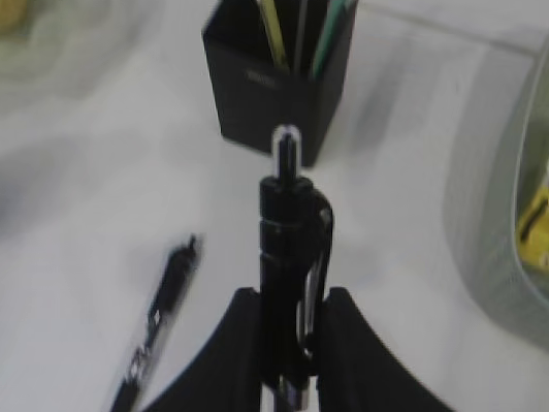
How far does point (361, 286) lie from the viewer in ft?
1.100

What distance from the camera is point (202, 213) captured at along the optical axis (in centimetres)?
35.9

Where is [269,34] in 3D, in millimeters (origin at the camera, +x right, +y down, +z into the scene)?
(-3, -115, 339)

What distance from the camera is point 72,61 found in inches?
16.30

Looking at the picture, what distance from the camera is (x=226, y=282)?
0.339m

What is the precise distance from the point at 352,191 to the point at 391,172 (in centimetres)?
3.3

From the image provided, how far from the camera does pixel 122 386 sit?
0.307 m

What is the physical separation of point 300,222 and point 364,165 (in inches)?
10.89

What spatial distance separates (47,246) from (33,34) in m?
0.185

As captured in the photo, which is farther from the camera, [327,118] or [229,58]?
[327,118]

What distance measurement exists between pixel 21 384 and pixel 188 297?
0.361ft

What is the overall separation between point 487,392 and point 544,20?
0.308 meters

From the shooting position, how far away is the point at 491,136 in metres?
0.377

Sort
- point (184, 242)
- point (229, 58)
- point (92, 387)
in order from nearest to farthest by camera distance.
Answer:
point (229, 58) → point (92, 387) → point (184, 242)

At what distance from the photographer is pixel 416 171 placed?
1.207ft

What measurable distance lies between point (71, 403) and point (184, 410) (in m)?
0.279

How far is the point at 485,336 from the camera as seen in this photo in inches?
12.59

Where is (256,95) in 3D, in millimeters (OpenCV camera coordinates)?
(-11, -68, 312)

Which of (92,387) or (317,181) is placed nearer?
(92,387)

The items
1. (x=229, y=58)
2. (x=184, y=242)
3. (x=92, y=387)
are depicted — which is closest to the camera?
(x=229, y=58)

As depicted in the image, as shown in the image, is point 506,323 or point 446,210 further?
point 446,210

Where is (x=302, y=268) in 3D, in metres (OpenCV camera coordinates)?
(0.006, 0.013, 0.107)

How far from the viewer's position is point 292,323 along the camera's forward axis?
0.364ft
